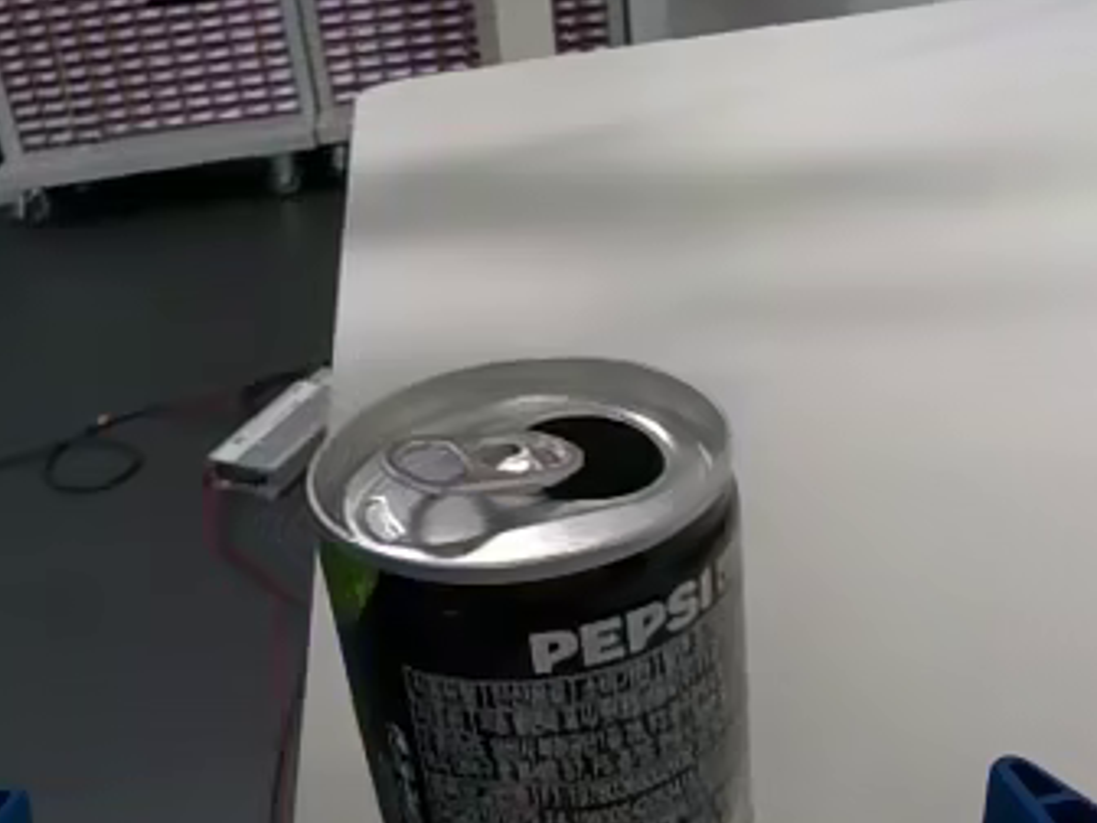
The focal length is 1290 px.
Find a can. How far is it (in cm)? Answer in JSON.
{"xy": [540, 628], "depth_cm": 13.8}
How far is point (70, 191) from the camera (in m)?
3.764
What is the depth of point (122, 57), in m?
3.406
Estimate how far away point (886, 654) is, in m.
0.272
